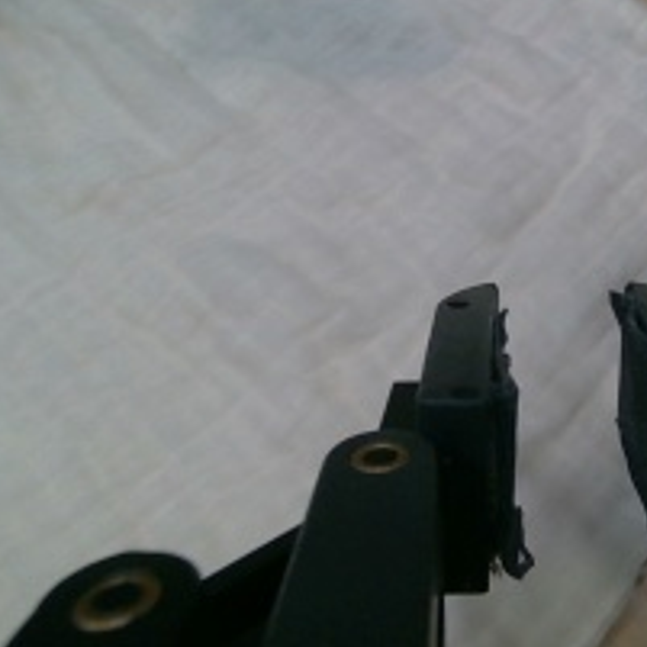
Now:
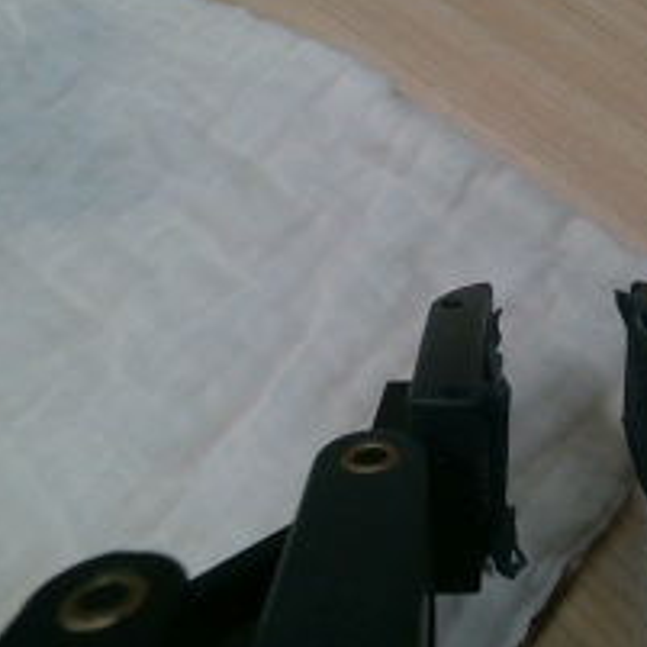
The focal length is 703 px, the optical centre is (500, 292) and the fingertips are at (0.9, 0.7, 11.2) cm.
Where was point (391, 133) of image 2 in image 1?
[635, 23]
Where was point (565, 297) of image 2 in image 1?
out of view
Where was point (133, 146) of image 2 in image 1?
[432, 26]
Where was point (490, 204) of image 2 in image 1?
out of view
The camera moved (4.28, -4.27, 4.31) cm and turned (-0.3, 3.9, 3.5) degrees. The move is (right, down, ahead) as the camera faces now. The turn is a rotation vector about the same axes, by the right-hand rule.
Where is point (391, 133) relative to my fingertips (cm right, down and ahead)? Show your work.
In image 1: (635, 23)
Lens distortion: small
With the camera's turn undone = (635, 23) rotated by (0.3, -3.9, -3.5) degrees = (570, 15)
Parallax in x = 570 - 391 = 179 px
Pixels from centre = 570 - 500 = 70 px
Depth = (focal length * move right - pixels from centre * move ahead) / parallax = (703 * 4.28 - 70 * 4.31) / 179 = (3008.84 - 301.7) / 179 = 2707.14 / 179 = 15.1 cm
Right of the camera = (x - centre x) * depth / focal length = (391 - 500) * 15.1 / 703 = -2.3 cm
Down from the camera = (y - centre y) * depth / focal length = (133 - 292) * 15.1 / 703 = -3.4 cm
Offset = (right, down, depth) - fingertips = (-2.3, -3.4, 15.1) - (0.9, 0.7, 11.2) = (-3.2, -4.1, 3.9) cm
Between the fingers? no
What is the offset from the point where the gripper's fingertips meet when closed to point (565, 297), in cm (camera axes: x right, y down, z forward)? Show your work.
In image 1: out of view, so can't triangulate
Depth: about 13.3 cm
Right of the camera = (x - centre x) * depth / focal length = (565 - 500) * 13.3 / 703 = 1.2 cm
Down from the camera = (y - centre y) * depth / focal length = (297 - 292) * 13.3 / 703 = 0.1 cm
Offset = (right, down, depth) - fingertips = (1.2, 0.1, 13.3) - (0.9, 0.7, 11.2) = (0.3, -0.6, 2.1) cm
Between the fingers? no
